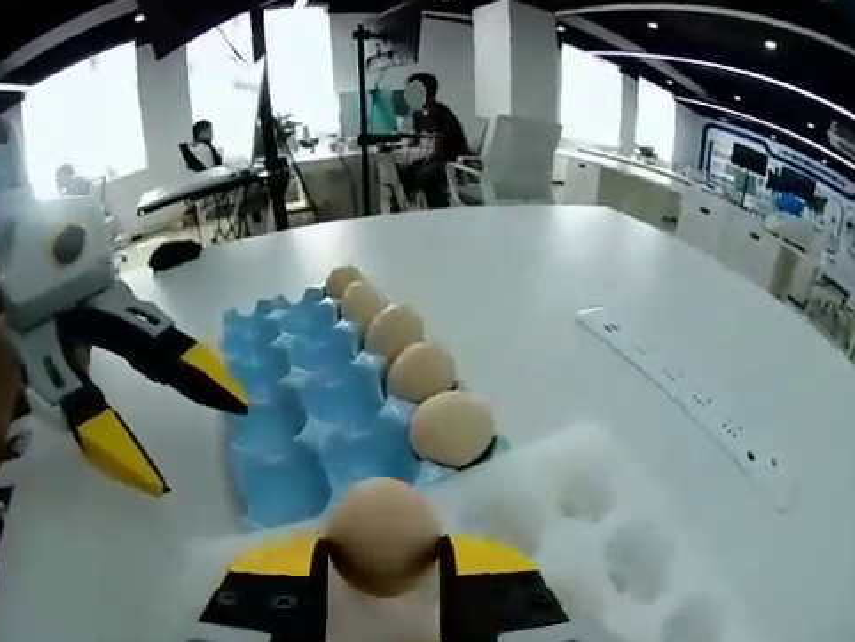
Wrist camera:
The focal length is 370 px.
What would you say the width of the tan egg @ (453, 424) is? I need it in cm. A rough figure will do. 4 cm
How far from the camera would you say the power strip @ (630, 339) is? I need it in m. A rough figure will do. 0.33 m
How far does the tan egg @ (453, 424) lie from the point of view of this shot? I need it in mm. 184 mm
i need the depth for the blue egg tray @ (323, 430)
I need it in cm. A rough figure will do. 20 cm
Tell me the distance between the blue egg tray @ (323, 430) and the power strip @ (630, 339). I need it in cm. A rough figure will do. 32 cm
